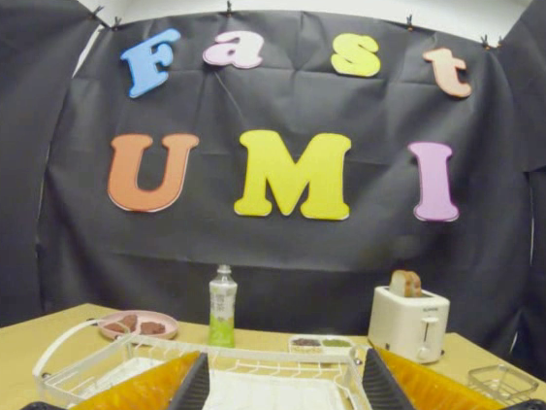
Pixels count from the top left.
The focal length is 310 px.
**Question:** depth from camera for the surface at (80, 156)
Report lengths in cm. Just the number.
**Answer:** 89.2

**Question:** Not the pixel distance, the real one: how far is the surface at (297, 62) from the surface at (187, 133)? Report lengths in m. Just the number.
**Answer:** 0.475

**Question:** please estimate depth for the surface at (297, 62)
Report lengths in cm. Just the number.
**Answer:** 99.9

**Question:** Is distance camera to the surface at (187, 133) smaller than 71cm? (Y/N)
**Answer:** N

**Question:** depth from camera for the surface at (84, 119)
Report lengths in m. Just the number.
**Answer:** 0.914

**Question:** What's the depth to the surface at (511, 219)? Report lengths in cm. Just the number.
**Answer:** 83.0

